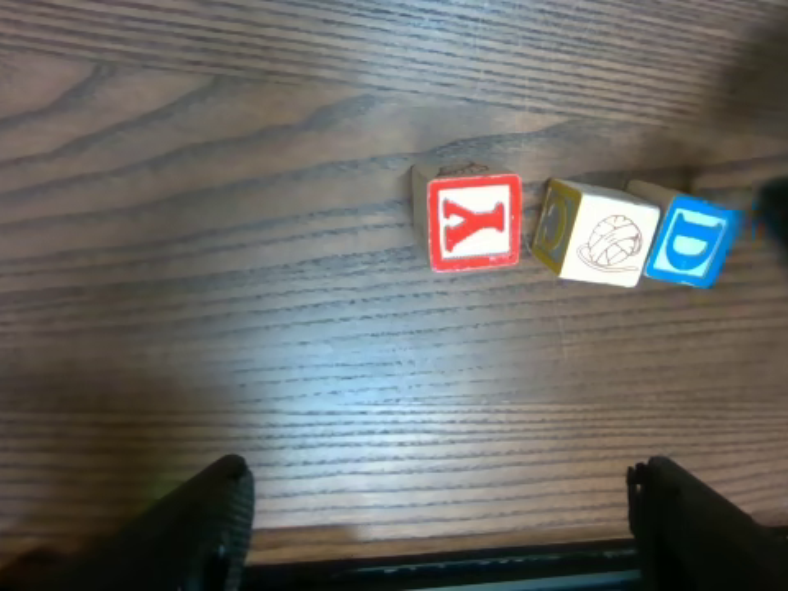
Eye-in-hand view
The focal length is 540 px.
1. From the camera's viewpoint, should the whitish wooden cube at (598, 222) be moved left or right to close the sideways gap to the small red-framed wooden cube at (463, 194)?
left
2. Sweeping across the picture rightward, which of the small red-framed wooden cube at (463, 194) or the whitish wooden cube at (598, 222) gets touched first?
the small red-framed wooden cube
